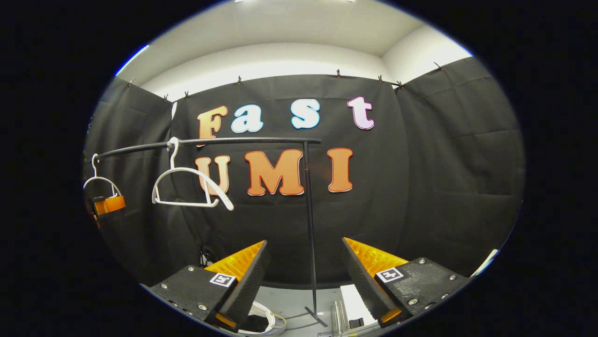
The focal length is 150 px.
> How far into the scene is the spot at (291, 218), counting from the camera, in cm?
101.1 cm
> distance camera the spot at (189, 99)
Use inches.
38.1 in
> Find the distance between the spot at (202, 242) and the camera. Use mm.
1015 mm
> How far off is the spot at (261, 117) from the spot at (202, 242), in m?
1.363 m
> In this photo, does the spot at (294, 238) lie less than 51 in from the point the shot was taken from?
yes
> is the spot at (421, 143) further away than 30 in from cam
yes
